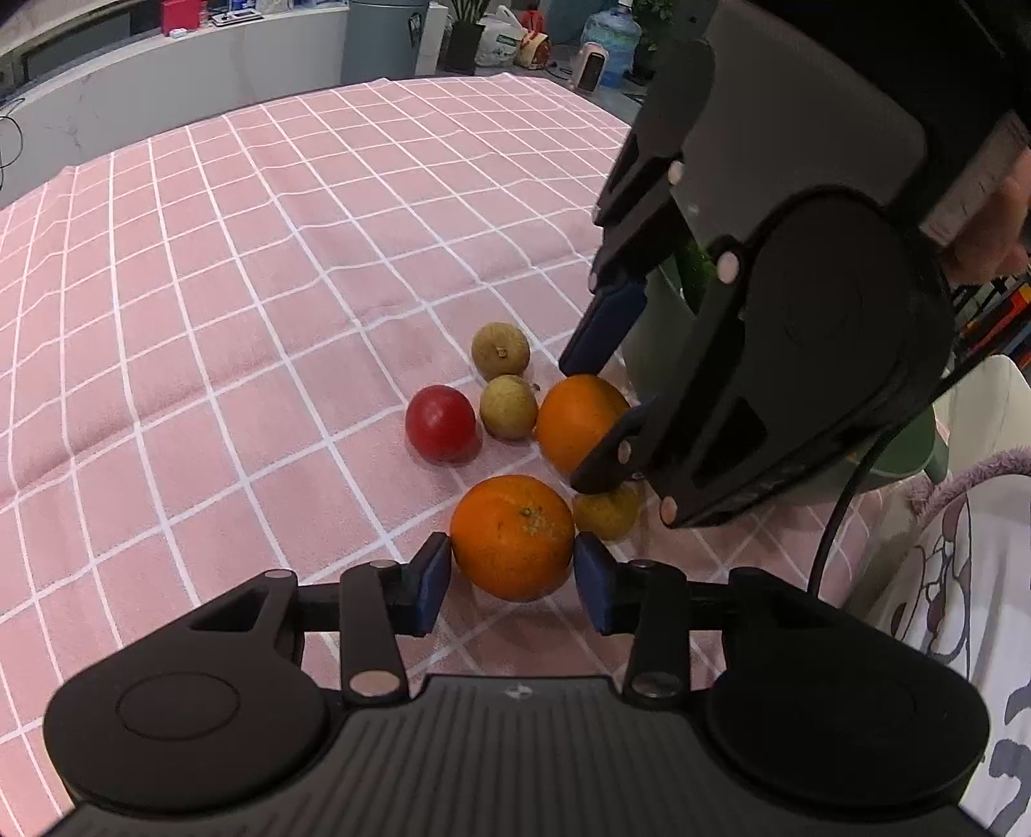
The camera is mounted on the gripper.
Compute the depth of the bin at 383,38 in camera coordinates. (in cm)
approx. 101.8 cm
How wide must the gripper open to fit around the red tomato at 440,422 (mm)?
approx. 28 mm
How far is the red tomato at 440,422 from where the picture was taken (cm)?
approx. 17.9 cm
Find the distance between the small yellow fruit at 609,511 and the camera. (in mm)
approx. 182 mm
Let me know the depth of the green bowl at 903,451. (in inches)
approx. 6.9 in
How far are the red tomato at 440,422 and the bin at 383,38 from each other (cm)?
approx. 146.7 cm
